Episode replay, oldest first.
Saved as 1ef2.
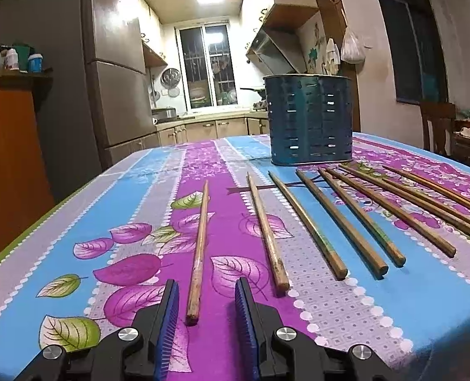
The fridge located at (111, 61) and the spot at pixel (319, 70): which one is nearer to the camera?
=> the fridge located at (111, 61)
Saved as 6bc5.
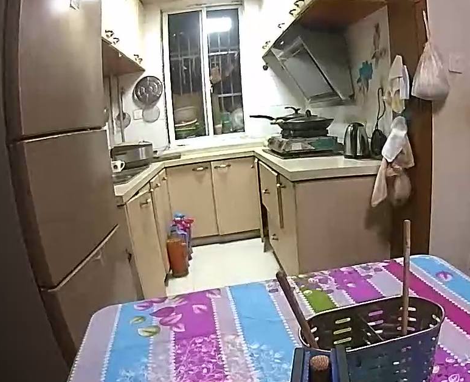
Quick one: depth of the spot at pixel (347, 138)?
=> 206.5 cm
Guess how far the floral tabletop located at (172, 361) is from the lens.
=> 52.4 cm
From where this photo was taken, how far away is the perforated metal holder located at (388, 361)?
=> 29.5 cm
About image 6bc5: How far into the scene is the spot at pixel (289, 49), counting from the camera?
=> 253.7 cm
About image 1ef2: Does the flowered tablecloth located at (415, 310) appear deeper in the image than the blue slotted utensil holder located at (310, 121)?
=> no
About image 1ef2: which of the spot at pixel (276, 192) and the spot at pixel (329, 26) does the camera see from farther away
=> the spot at pixel (329, 26)
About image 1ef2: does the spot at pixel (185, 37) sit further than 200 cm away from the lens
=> yes
